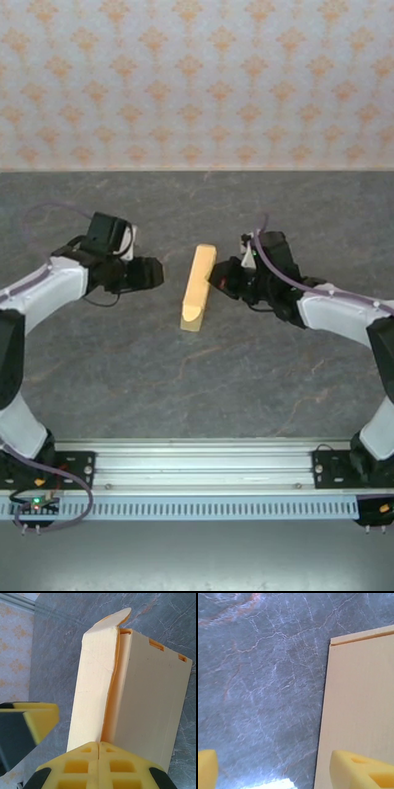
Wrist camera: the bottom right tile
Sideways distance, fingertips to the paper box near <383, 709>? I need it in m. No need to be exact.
right 0.07

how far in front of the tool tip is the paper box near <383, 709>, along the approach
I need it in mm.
49

